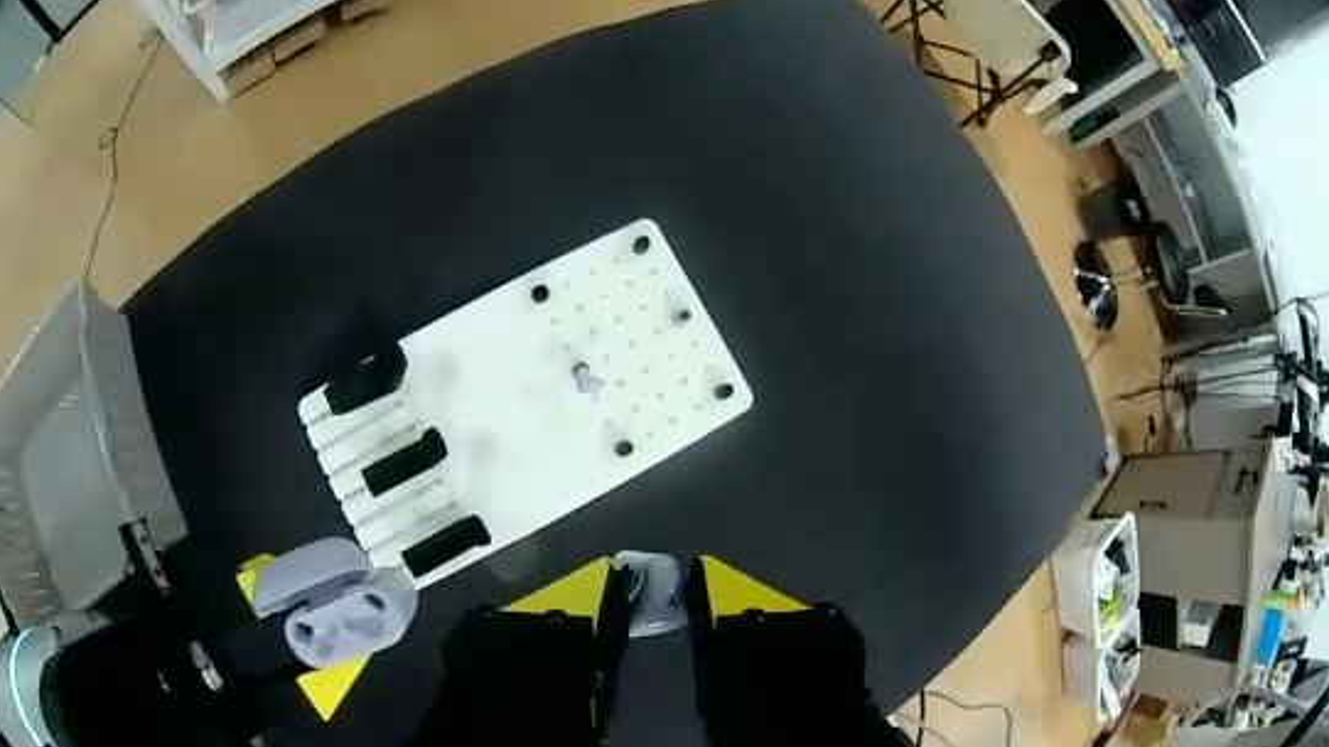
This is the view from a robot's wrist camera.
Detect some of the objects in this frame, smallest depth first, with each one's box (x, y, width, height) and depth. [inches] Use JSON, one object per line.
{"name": "white pegboard tray", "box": [300, 219, 454, 368], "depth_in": 12.6}
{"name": "brown cardboard box", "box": [270, 15, 59, 51], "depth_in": 39.1}

